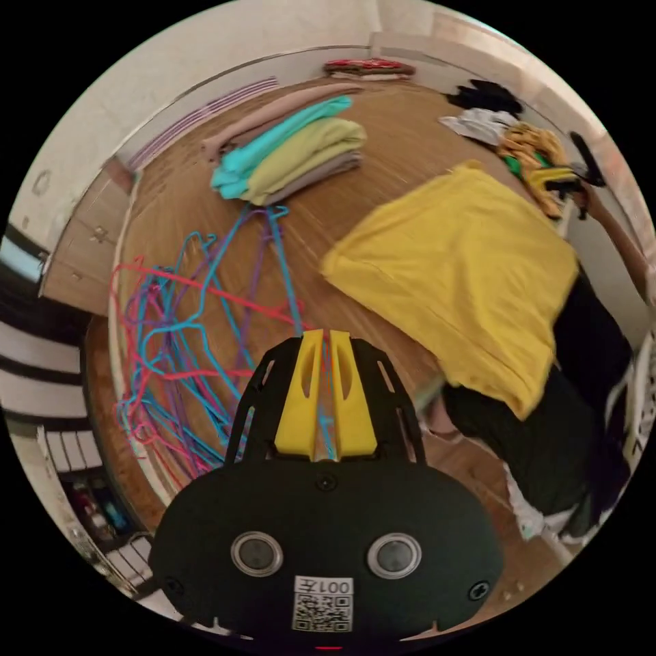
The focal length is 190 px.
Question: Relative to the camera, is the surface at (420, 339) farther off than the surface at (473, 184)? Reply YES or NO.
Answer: NO

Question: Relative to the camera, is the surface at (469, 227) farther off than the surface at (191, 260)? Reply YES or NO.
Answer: NO

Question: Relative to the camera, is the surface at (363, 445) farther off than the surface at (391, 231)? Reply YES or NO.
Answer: NO

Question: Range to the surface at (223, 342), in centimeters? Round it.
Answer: Approx. 25 cm

